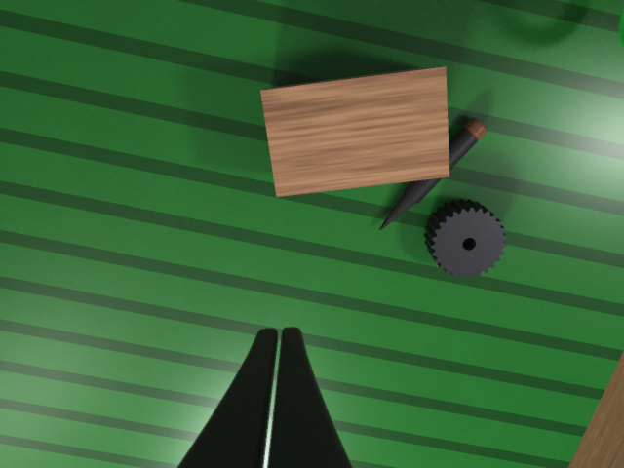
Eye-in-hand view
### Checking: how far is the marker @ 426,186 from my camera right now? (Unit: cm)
29.1 cm.

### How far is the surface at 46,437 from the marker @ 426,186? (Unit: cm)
34.0 cm.

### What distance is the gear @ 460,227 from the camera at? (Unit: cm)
28.9 cm.

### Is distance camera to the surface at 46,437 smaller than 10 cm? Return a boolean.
False

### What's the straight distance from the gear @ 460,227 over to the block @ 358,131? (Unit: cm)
9.6 cm.

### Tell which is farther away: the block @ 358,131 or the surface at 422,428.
The surface at 422,428.

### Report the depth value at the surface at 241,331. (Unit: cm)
33.8 cm.

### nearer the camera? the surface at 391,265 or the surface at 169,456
The surface at 391,265.

